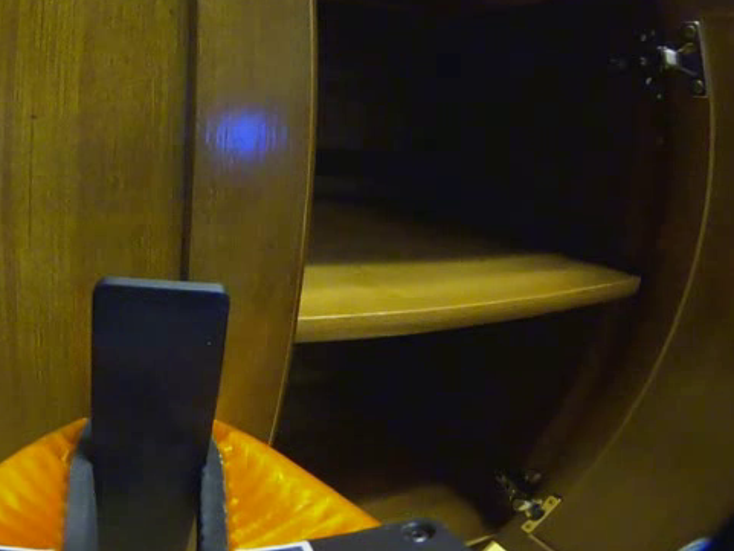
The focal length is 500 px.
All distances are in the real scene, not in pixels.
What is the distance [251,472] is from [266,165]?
0.317ft

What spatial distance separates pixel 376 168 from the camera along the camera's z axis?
543mm

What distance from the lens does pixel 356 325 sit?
0.235 m

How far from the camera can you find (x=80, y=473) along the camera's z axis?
0.095 metres

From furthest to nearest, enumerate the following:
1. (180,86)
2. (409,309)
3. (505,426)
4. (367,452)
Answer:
(367,452)
(505,426)
(409,309)
(180,86)

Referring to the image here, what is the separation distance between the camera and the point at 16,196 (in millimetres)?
113

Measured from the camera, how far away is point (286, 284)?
15.3 cm

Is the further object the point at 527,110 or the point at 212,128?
the point at 527,110

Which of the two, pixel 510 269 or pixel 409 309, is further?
pixel 510 269

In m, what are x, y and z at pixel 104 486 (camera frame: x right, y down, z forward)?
(-0.059, 0.066, 0.105)

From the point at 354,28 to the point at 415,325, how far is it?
0.393 metres

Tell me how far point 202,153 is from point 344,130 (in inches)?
15.94

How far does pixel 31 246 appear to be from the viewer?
122 mm

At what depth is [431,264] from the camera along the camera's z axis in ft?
1.081

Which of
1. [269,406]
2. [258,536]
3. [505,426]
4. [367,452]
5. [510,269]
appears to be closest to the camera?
[258,536]

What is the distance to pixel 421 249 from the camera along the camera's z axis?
0.364 metres

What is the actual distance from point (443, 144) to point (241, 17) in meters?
0.408

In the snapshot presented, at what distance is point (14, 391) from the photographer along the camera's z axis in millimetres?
136

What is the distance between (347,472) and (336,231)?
0.304 m

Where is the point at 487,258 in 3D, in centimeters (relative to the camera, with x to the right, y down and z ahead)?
(9.2, -1.1, 36.2)

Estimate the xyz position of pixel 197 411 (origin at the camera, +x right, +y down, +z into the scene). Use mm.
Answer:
(-37, 37, 108)

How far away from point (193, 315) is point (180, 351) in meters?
0.010
